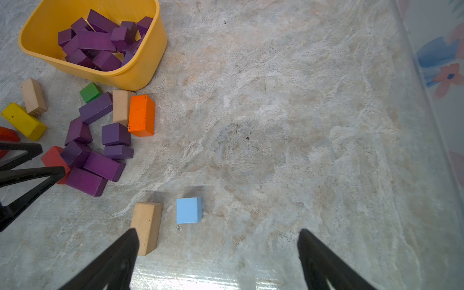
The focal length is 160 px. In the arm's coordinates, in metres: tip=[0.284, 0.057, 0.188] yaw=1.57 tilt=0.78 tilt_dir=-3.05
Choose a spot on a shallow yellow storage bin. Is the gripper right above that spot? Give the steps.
Shallow yellow storage bin: pixel (150, 50)
Spot straight below the gripper: (232, 214)
Error right in the image ≈ -0.141 m
Error up in the image ≈ 0.259 m
Image right, in the arm's axes = (cos(yaw), sin(yaw)) = (cos(1.57), sin(1.57)) = (0.001, 1.000)
Image up, in the arm's axes = (-sin(yaw), cos(yaw)) = (-1.000, 0.001)
Move = error right × image right + error up × image up = -0.141 × (0.001, 1.000) + 0.259 × (-1.000, 0.001) = (-0.259, -0.141) m
New position = tip + move = (0.284, 0.057) + (-0.259, -0.141) = (0.025, -0.084) m
Distance to move = √((-0.259)² + (-0.141)²) = 0.295 m
Lined up (within 0.02 m)? 0.295 ≥ 0.02, so no
